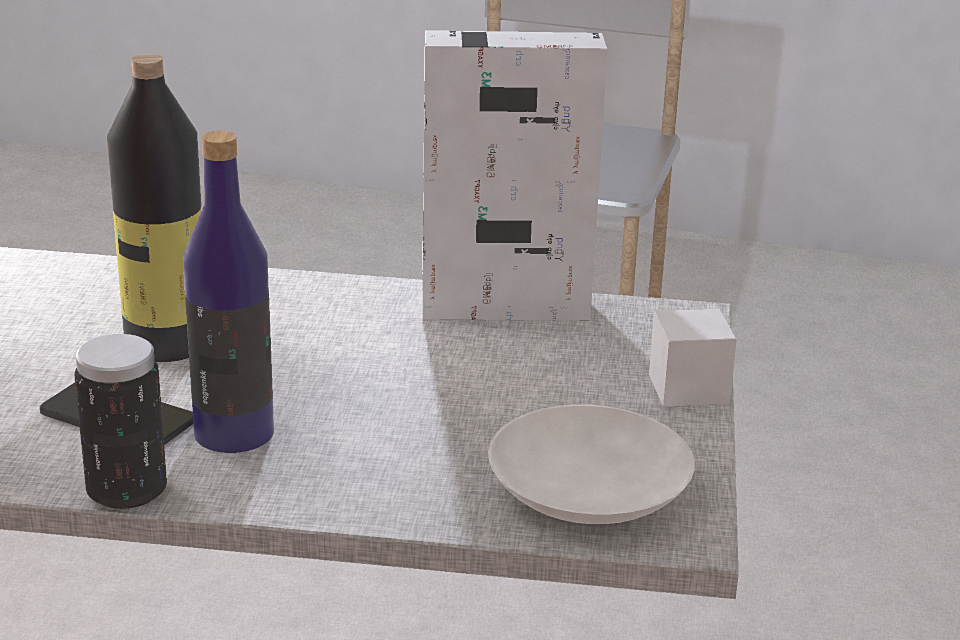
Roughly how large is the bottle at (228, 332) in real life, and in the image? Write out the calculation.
Real span ~ 30.6 cm
Opposite edges: (220, 130), (233, 452)
Span in the image = sqrt((233 - 220)**2 + (452 - 130)**2) = 322 px
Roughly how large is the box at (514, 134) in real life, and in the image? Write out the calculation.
Real span ~ 31.4 cm
Opposite edges: (512, 319), (516, 32)
Span in the image = sqrt((516 - 512)**2 + (319 - 32)**2) = 287 px
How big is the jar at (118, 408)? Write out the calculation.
Real span ~ 15.4 cm
Opposite edges: (113, 334), (126, 508)
Span in the image = sqrt((126 - 113)**2 + (508 - 334)**2) = 174 px
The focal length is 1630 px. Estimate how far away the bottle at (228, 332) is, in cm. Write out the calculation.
Depth = focal length * real span / span in the image = 1630 * 30.6 / 322 = 154.9 cm
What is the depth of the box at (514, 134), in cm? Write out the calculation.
Depth = focal length * real span / span in the image = 1630 * 31.4 / 287 = 178.3 cm
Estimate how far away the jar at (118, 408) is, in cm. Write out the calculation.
Depth = focal length * real span / span in the image = 1630 * 15.4 / 174 = 144.3 cm
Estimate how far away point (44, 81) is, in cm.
437.9
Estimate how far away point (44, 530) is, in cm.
145.0
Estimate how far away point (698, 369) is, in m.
1.607
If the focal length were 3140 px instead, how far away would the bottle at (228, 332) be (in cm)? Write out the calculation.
Depth = focal length * real span / span in the image = 3140 * 30.6 / 322 = 298.4 cm
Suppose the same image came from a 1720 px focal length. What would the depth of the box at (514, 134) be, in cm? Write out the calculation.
Depth = focal length * real span / span in the image = 1720 * 31.4 / 287 = 188.2 cm
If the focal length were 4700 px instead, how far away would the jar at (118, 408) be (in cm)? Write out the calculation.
Depth = focal length * real span / span in the image = 4700 * 15.4 / 174 = 416.0 cm
